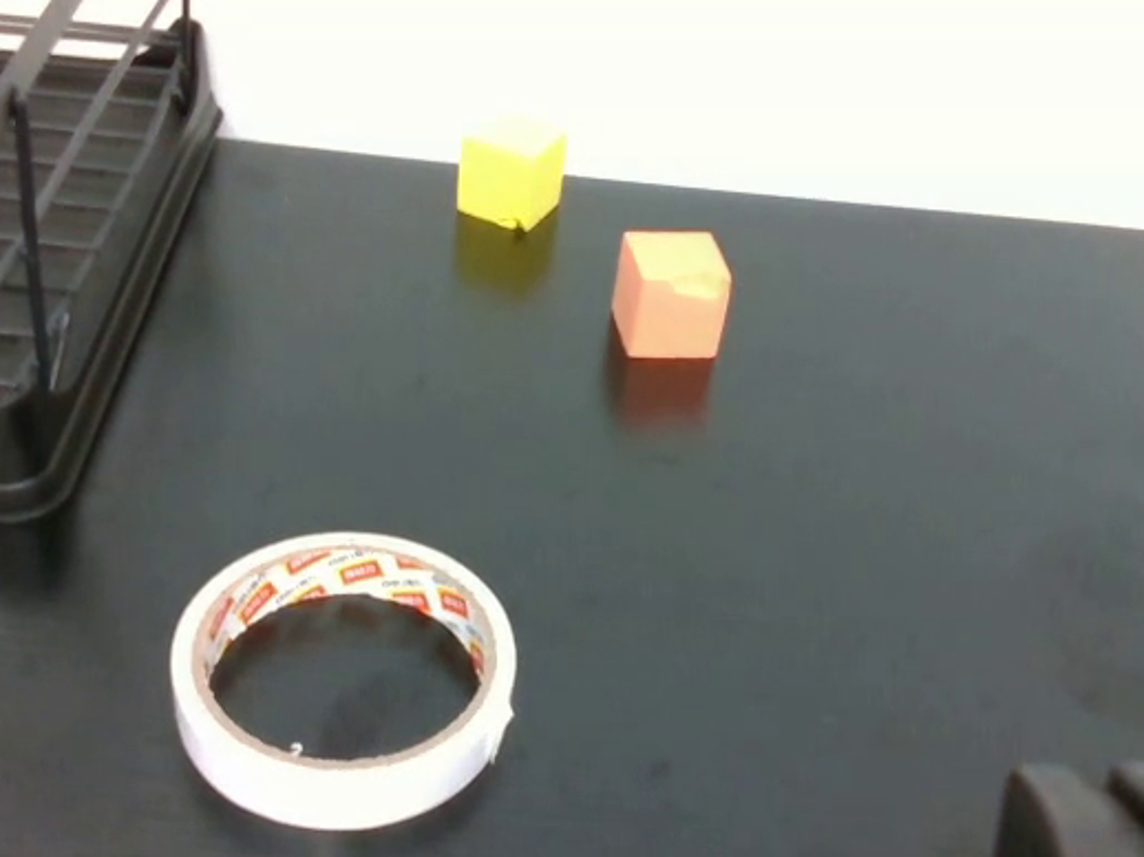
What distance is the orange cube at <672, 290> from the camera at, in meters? 0.529 meters
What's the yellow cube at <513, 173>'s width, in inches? 1.8 inches
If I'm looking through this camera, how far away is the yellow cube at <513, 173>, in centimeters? 59.4 centimeters
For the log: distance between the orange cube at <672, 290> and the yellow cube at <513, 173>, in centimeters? 11.1 centimeters
